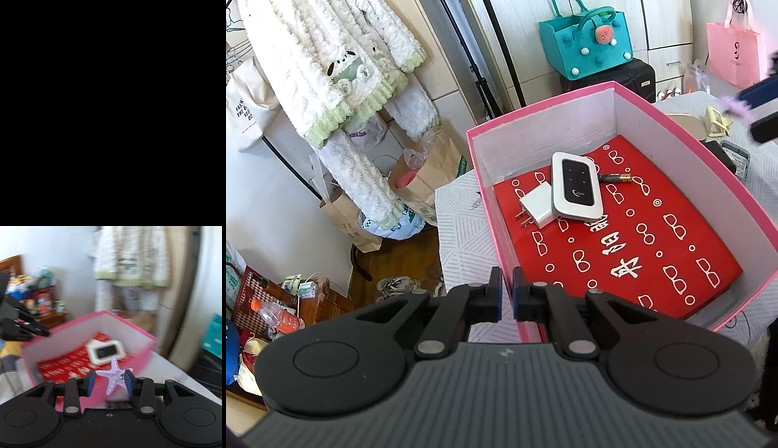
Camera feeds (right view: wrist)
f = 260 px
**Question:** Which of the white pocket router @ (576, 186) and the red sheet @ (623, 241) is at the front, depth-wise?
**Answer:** From the camera's viewpoint, the closer of the white pocket router @ (576, 186) and the red sheet @ (623, 241) is the red sheet.

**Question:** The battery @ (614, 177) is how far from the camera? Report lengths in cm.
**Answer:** The battery @ (614, 177) lies at roughly 28.4 centimetres from the camera.

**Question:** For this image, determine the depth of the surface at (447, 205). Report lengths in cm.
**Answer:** The surface at (447, 205) has a depth from the camera of 37.2 centimetres.

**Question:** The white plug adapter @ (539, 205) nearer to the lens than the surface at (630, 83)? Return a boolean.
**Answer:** True

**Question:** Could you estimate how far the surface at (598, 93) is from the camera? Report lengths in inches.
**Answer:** The range from the camera to the surface at (598, 93) is 11.1 inches.

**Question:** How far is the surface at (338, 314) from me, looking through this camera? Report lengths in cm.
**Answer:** From where the picture was taken, the surface at (338, 314) is about 60.7 centimetres away.

